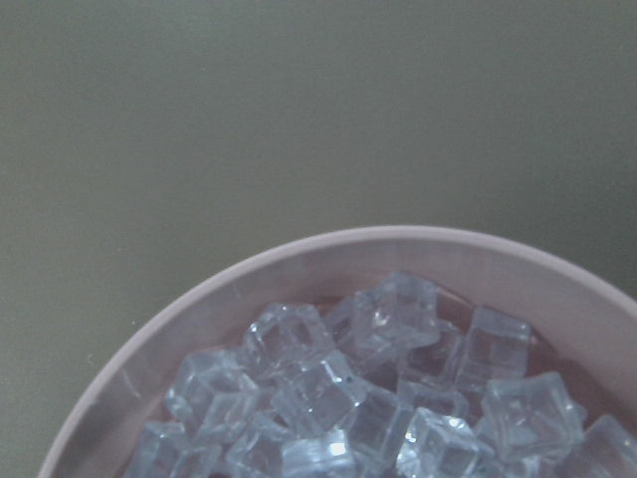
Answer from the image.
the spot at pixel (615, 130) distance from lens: 22.3 centimeters
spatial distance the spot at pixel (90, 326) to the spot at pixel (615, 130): 27.1 centimeters
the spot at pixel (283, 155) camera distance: 22.9 centimeters
